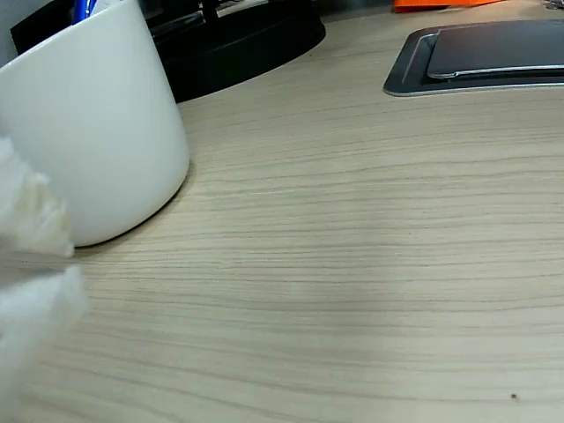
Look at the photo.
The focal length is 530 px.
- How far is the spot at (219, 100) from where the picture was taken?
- 31.3 cm
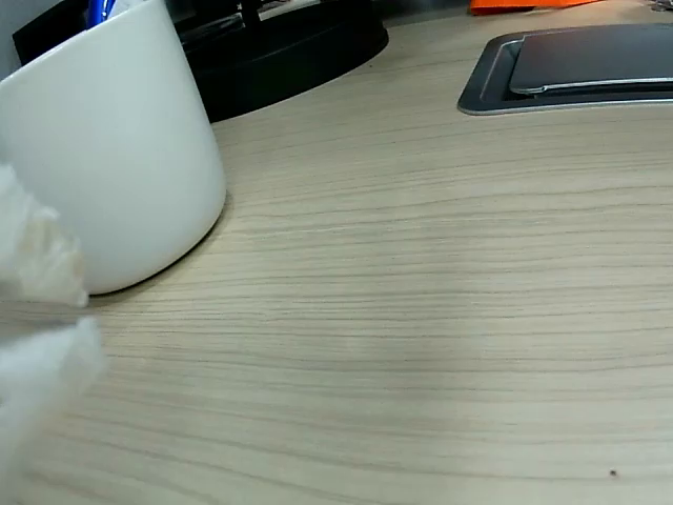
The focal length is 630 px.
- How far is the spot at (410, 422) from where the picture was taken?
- 11.9 cm
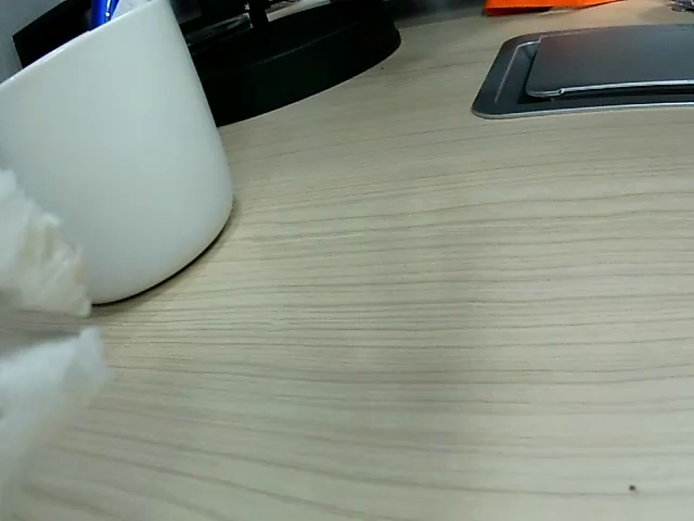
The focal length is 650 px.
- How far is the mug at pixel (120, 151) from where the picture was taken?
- 17.2 cm
